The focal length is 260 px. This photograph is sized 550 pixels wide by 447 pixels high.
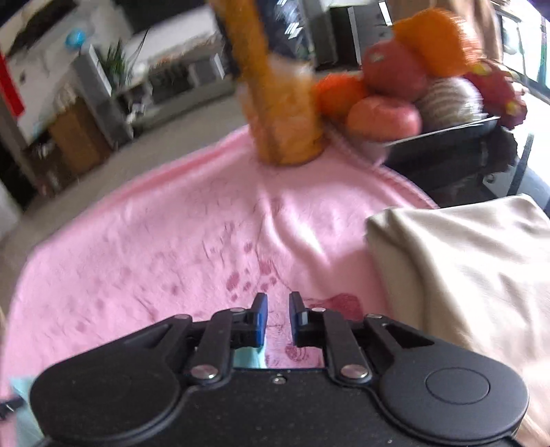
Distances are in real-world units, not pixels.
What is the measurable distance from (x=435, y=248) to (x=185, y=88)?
7.028 feet

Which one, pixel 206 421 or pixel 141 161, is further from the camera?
pixel 141 161

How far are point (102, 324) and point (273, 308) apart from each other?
0.596ft

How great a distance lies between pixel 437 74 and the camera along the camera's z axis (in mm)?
222

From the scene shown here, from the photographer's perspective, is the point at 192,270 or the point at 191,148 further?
the point at 191,148

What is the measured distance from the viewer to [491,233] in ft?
0.486

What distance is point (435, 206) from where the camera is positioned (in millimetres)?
190

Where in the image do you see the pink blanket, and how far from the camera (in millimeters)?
[155,241], 262 millimeters

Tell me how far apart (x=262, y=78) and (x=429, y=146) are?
19.5 cm

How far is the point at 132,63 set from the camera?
4.799 ft

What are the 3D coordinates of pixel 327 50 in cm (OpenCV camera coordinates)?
(39.5, -155.4, 168.3)

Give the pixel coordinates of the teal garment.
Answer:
(249,358)

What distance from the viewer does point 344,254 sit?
194 millimetres

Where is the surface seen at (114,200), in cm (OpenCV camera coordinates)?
(-26.7, -6.0, 35.0)

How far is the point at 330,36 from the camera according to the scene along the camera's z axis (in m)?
1.588

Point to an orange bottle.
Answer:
(285, 103)

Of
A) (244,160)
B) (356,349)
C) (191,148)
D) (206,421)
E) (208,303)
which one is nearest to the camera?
(206,421)

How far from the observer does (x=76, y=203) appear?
1414 millimetres

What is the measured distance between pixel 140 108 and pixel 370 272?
7.368 feet

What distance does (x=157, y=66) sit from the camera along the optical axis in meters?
1.482

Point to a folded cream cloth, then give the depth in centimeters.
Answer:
(464, 268), 13.0 centimeters
